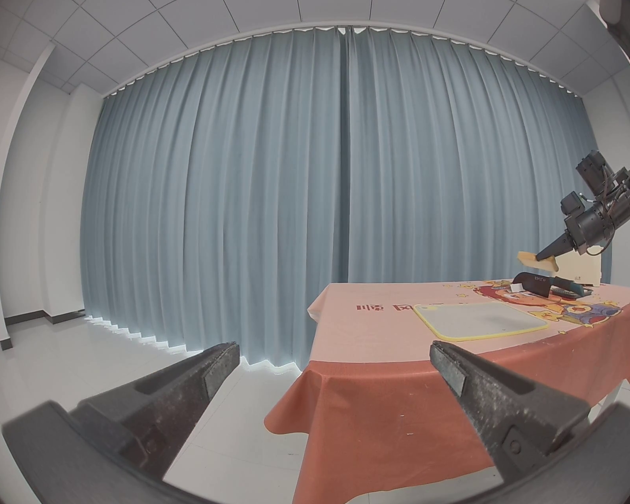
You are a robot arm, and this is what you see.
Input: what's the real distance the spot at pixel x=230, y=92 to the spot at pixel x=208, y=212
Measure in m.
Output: 1.027m
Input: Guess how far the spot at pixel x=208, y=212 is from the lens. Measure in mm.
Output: 1400mm
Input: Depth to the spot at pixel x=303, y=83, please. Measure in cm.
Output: 127.0cm
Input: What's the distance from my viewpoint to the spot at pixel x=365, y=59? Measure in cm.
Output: 120.0cm
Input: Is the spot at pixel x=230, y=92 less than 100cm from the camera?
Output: No
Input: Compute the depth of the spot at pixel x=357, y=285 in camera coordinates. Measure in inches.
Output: 29.8in
